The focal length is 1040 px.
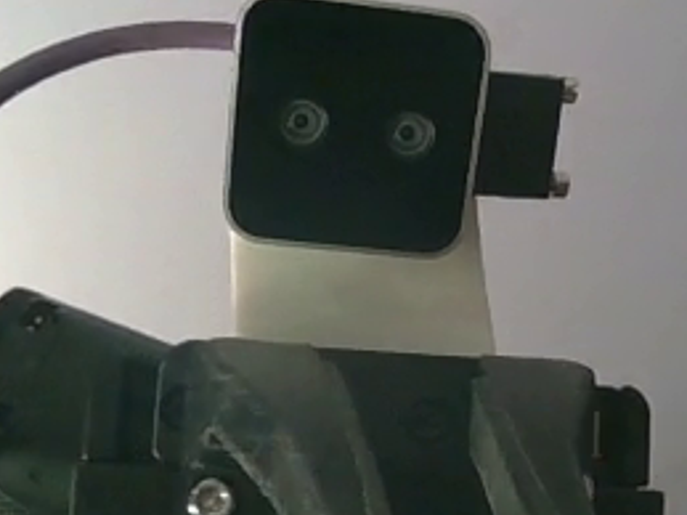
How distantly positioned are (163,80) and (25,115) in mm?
88

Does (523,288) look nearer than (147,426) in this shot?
No

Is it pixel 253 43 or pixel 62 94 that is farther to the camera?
pixel 62 94

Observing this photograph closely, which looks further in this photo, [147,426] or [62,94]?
[62,94]

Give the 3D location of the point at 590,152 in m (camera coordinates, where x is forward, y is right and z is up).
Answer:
(0.627, 0.150, 0.063)

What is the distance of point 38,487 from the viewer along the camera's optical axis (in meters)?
0.241

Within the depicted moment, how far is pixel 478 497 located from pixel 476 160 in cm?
5.8

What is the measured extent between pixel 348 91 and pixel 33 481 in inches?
4.90

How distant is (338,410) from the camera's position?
0.435ft

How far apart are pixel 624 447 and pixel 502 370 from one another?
43 millimetres

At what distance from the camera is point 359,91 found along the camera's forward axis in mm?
177

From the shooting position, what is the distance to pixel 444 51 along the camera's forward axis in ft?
0.578

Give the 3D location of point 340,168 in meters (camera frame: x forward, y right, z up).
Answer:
(0.180, 0.000, 0.015)

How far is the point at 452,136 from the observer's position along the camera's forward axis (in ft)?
0.589

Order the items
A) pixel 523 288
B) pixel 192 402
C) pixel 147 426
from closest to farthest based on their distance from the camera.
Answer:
pixel 192 402 → pixel 147 426 → pixel 523 288

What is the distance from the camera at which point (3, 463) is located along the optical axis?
240mm

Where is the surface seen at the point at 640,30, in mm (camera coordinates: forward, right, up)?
(617, 178, 135)

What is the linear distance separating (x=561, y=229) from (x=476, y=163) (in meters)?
0.464

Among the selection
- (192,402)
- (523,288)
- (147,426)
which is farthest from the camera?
(523,288)

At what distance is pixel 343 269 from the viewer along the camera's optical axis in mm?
188

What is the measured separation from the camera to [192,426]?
0.160 m

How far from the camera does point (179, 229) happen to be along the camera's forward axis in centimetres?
65.6
